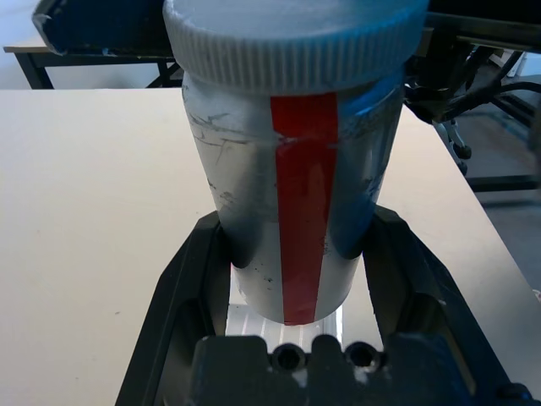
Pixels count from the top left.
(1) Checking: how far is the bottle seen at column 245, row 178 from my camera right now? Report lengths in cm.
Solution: ~7.9 centimeters
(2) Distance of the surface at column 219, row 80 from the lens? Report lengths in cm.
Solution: ~6.3 centimeters
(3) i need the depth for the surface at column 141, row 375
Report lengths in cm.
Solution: ~6.3 centimeters
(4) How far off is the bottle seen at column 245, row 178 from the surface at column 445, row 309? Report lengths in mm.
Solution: ~53 millimeters
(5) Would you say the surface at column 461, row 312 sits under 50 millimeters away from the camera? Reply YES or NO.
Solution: NO
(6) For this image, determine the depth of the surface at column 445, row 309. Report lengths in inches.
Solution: ~2.8 inches
